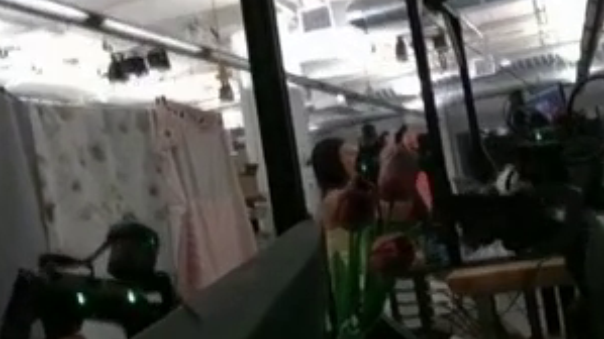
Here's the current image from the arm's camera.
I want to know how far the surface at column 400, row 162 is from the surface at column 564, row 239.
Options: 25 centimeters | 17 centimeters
17 centimeters
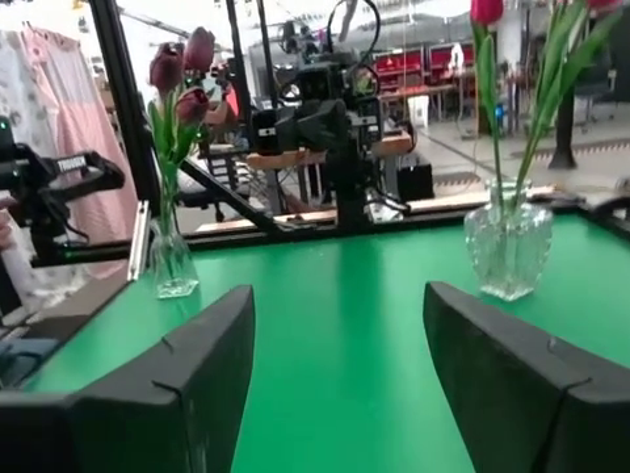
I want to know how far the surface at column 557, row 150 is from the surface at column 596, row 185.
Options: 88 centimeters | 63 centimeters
88 centimeters
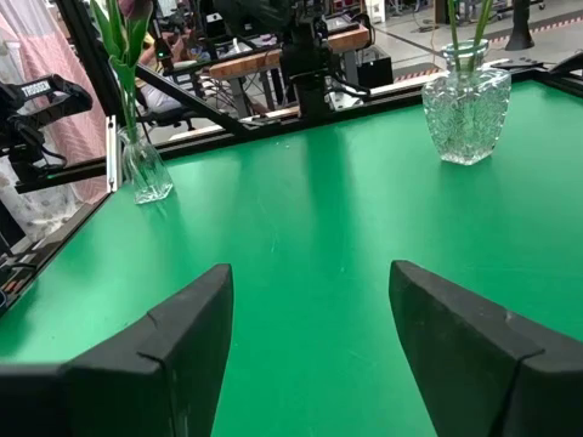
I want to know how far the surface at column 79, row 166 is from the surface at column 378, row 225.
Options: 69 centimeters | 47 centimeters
69 centimeters
